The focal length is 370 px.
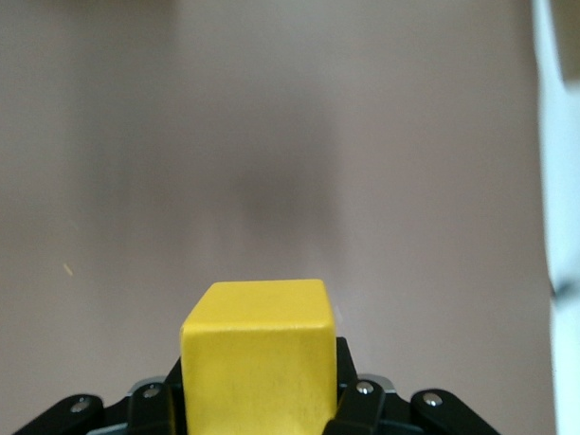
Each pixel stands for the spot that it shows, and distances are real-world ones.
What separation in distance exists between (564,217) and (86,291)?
48.4 cm

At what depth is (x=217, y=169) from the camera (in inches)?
14.55

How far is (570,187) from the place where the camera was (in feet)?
1.199

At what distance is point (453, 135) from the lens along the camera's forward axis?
0.370 m

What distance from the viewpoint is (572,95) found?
371mm

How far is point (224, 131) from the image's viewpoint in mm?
372

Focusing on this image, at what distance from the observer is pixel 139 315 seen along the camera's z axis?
0.361 meters

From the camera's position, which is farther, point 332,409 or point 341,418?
point 332,409

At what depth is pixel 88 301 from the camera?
0.362 meters

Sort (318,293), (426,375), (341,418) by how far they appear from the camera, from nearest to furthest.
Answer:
(341,418) → (318,293) → (426,375)

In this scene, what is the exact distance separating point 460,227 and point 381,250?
0.083 metres

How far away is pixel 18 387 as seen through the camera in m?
0.357

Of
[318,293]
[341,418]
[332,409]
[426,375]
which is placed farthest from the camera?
[426,375]

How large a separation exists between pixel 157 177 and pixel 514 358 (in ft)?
1.304

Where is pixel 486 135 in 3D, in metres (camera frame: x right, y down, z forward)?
(0.200, -0.084, 0.369)

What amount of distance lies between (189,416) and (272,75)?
333 millimetres

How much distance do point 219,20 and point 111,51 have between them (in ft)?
0.380

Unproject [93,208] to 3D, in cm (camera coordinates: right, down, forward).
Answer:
(-19.8, -0.9, 36.8)

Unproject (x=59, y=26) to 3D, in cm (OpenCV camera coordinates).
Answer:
(-23.9, -19.8, 38.0)

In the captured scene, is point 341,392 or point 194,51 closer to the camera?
point 341,392

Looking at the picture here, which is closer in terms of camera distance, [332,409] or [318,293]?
[332,409]

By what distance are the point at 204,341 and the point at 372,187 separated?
28.3 centimetres

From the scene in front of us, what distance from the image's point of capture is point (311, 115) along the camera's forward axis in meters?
0.372
